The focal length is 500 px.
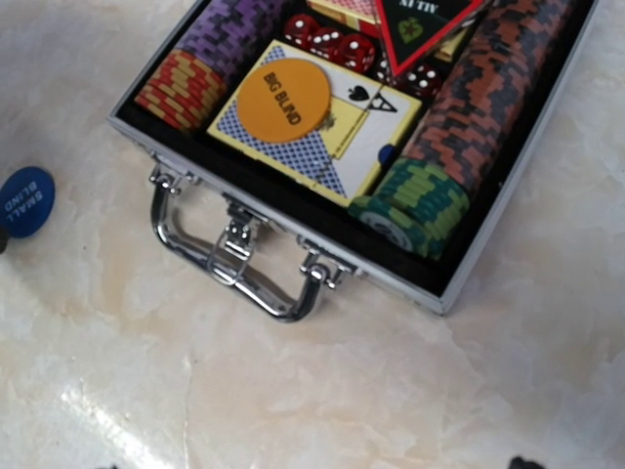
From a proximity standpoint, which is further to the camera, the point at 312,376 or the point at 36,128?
the point at 36,128

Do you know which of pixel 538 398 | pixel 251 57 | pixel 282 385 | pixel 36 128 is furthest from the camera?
pixel 36 128

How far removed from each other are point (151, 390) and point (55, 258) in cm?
10.4

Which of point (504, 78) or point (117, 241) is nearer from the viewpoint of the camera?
point (504, 78)

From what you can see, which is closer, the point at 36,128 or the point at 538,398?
the point at 538,398

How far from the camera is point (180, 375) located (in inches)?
9.66

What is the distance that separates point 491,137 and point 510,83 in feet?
0.091

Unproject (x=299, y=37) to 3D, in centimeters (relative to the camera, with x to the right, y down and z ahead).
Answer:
(-0.5, -10.9, 26.5)

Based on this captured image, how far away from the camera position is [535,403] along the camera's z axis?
208mm

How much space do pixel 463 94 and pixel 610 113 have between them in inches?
3.82

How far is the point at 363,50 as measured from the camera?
25.6 centimetres

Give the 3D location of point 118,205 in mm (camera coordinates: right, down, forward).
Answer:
(-111, -17, 282)

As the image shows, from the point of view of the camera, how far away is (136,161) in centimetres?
28.8

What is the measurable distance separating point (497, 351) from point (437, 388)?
33 mm

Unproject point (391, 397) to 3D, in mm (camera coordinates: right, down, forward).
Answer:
(39, 75, 222)

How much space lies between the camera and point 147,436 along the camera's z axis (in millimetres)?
239

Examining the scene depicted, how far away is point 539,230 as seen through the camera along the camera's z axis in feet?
0.752

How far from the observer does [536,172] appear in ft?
0.779

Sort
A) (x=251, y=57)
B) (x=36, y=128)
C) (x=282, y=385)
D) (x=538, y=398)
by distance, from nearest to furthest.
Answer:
1. (x=538, y=398)
2. (x=282, y=385)
3. (x=251, y=57)
4. (x=36, y=128)

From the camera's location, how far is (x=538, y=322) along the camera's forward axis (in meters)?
0.217

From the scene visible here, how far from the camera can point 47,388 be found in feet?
0.848

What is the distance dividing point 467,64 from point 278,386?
17.5cm

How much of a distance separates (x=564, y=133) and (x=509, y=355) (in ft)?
0.388
